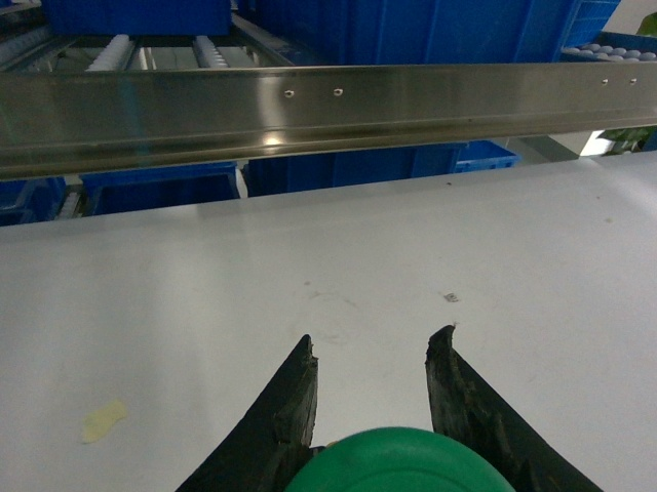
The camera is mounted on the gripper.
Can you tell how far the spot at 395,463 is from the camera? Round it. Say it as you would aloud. six centimetres
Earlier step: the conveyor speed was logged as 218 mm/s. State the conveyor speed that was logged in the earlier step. The logged conveyor speed was 218 mm/s.
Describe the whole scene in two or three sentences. Two black gripper fingers reach over a mostly bare, pale surface with a few small marks on it, and a smooth green rounded shape shows at the bottom edge. Behind the surface runs a long, shiny rail, with blue bins or panels and some rollers around it.
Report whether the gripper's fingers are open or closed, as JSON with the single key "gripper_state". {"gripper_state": "open"}
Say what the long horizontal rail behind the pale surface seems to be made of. It seems to be made of shiny metal.
